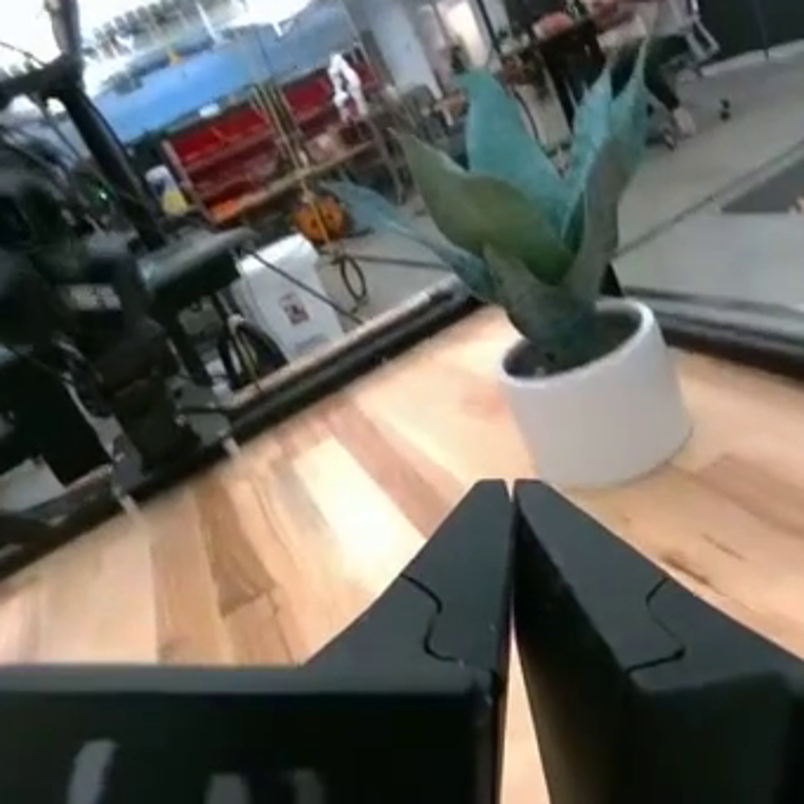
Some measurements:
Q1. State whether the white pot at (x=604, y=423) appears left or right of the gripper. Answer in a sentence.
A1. The side of the gripper that the white pot at (x=604, y=423) is on is the right.

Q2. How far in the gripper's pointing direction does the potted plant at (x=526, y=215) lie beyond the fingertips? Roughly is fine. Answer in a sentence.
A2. Measured along the approach axis, the fingertips are short of the potted plant at (x=526, y=215) by 29 cm.

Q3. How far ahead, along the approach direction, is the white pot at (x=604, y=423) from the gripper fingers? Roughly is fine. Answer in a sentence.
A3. Looking down the gripper's axis, the fingertips are behind the white pot at (x=604, y=423) by 29 cm.

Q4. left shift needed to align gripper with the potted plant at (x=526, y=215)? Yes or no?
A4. no

